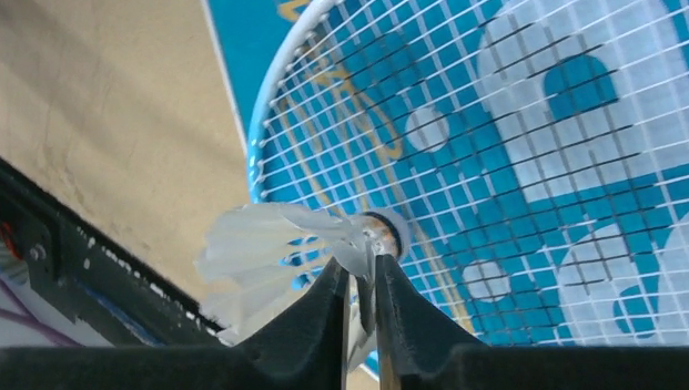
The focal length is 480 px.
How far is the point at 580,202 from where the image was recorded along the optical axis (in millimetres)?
169

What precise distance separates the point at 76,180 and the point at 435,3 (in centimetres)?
32.2

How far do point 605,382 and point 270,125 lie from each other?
0.214m

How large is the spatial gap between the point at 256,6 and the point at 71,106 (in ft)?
0.650

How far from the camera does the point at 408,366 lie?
6.4 cm

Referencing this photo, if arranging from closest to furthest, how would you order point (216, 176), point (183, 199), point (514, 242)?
1. point (514, 242)
2. point (216, 176)
3. point (183, 199)

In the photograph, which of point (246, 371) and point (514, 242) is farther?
point (514, 242)

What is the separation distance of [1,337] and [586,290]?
2.261ft

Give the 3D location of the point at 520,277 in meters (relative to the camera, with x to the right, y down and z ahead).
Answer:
(0.072, 0.034, 0.193)

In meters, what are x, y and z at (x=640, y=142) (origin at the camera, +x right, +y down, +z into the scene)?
(0.096, -0.017, 0.152)

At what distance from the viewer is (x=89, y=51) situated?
311 mm

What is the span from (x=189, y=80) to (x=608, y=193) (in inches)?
8.67

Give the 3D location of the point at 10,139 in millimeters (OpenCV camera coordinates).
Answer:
(-275, -46, 409)

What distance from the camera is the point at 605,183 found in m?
0.162

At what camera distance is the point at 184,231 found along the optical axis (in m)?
0.334

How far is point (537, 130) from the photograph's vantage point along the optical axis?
169mm

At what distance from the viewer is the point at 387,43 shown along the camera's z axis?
18.8 centimetres

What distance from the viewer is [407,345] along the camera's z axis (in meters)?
0.077

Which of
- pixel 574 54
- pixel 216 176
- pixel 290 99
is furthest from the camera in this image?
pixel 216 176

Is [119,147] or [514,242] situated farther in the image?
[119,147]

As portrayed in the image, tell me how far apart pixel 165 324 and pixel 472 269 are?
283mm

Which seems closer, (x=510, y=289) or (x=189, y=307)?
(x=510, y=289)

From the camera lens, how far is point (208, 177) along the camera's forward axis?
299mm
